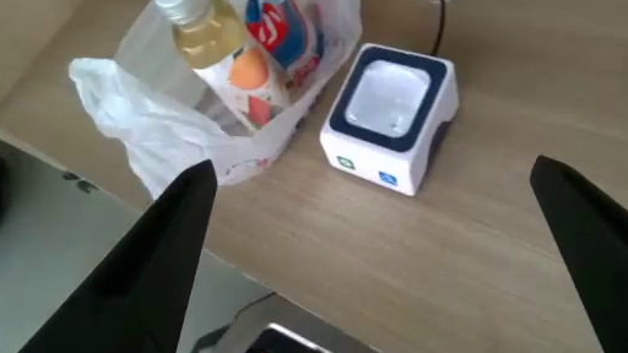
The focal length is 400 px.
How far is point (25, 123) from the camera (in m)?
0.611
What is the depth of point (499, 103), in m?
0.436
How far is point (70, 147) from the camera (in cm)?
56.2
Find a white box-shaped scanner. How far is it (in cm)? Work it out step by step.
Location: (393, 110)
Edge pixels: (360, 175), (421, 54)
Apparent span = sqrt((421 - 360)^2 + (175 - 54)^2) = 136 px
True span: about 12.9 cm
Distance from the camera = focal length * true span / apparent span = 400 * 12.9 / 136 = 37.9 cm
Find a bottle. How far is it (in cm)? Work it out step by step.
Location: (221, 52)
Edge pixels: (192, 67), (246, 28)
Apparent span = sqrt((246 - 192)^2 + (67 - 28)^2) = 67 px
True span: about 6.0 cm
Distance from the camera = focal length * true span / apparent span = 400 * 6.0 / 67 = 35.8 cm
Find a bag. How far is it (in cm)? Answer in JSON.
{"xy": [150, 103], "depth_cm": 36.1}
